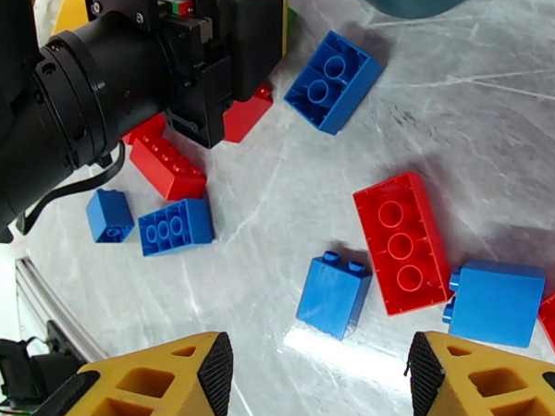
> With col = int(2 * x / width), which index would the long red lego located at <395, 214> get, column 1 or column 0?
a: column 0
b: column 1
b: column 1
> If pixels are streamed from the bottom row upward, does the blue brick located at <341, 73> arrive after the blue lego located at <336, 286>?
a: no
b: yes
b: yes
> After exchanging the two side halves of this picture, would the left half contain the long red lego located at <395, 214>?
a: yes
b: no
a: yes
